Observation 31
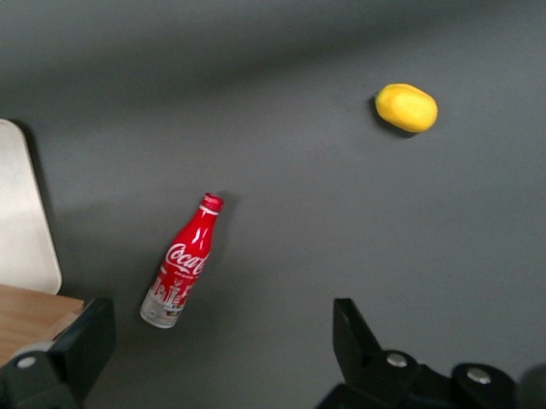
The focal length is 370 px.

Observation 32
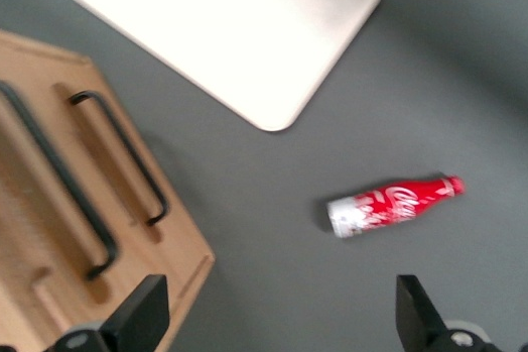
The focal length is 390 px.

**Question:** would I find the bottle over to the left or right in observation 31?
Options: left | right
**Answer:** left

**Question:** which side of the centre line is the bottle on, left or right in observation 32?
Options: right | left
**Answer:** right

